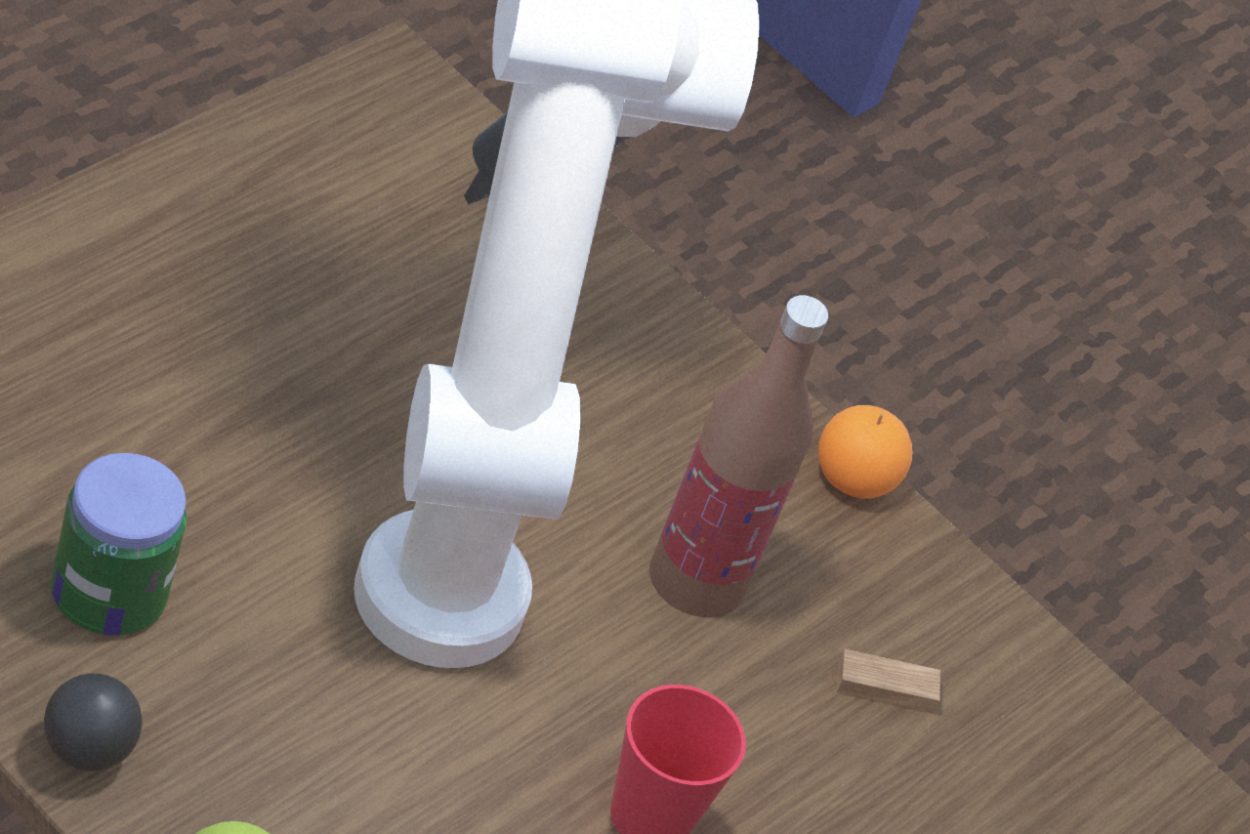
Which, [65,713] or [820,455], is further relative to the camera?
[820,455]

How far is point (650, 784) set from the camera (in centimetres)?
247.6

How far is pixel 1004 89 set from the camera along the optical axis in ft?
15.215

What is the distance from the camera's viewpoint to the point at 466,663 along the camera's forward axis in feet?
8.537

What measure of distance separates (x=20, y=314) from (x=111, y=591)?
0.314 metres

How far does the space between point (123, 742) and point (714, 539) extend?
1.533ft

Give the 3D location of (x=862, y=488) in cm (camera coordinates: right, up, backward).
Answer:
(18.4, -5.5, -277.9)

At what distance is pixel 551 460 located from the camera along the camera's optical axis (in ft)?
8.114

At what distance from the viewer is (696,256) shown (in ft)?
14.103

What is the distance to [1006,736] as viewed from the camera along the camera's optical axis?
269.1 cm

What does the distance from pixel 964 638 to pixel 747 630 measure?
174 mm

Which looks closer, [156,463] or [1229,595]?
[156,463]

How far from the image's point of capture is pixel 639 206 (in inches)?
170.51

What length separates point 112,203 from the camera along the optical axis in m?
2.828

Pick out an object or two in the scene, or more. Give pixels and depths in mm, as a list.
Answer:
- ball (93, 722): 2426 mm
- bottle (740, 474): 2576 mm

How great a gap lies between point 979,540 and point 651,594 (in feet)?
4.786

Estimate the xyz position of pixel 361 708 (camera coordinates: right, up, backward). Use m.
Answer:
(-0.188, -0.208, -2.563)

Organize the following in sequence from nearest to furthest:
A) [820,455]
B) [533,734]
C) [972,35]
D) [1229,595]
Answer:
[533,734] < [820,455] < [1229,595] < [972,35]
